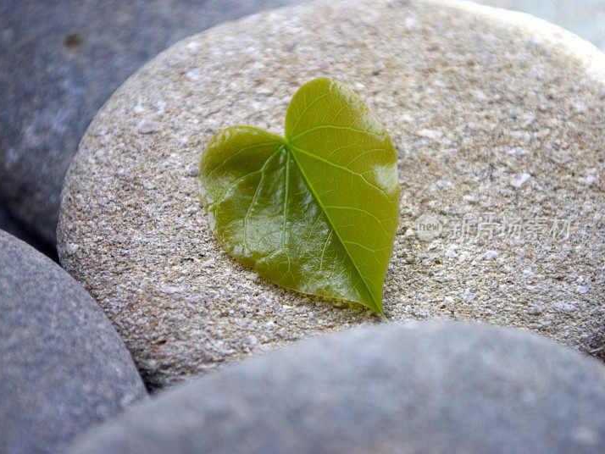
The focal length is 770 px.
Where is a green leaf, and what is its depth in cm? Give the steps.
Location: (308, 196)
Edge pixels: (256, 128), (381, 312)
Apparent span = √((381 − 256)² + (312 − 128)²) = 222 px
True span ≈ 4.6 cm
Distance = focal length × true span ÷ apparent span = 770 × 4.6 ÷ 222 = 16.0 cm
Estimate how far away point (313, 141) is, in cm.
15.9
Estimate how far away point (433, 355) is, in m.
0.123
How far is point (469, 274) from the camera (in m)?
0.164
